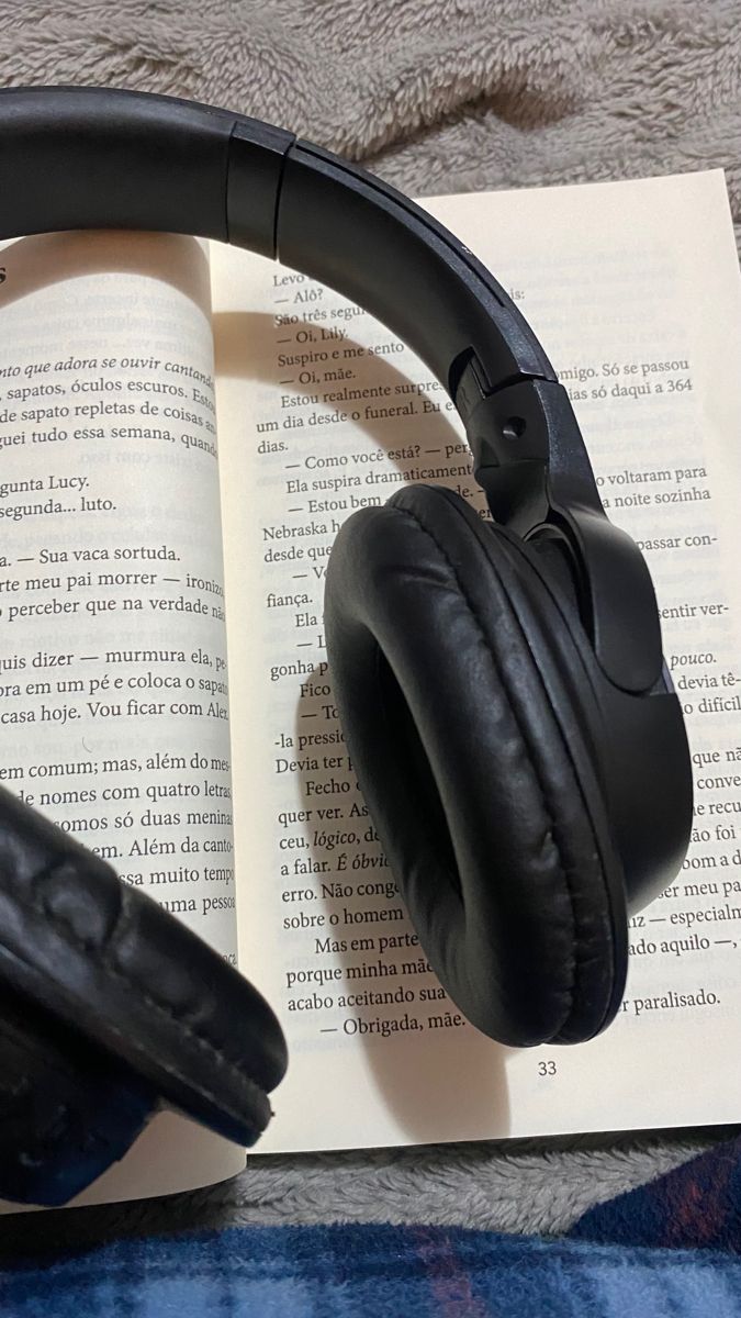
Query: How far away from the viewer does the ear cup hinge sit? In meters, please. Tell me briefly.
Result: The depth is 0.328 m.
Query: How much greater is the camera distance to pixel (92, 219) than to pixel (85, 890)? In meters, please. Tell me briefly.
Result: 0.116 m more distance.
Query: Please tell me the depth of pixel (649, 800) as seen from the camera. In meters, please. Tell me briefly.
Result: It's roughly 0.285 m from the lens.
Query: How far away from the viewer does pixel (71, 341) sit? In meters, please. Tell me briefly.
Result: Maybe 0.385 m.
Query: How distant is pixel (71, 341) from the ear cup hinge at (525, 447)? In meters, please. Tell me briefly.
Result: Roughly 0.113 m.
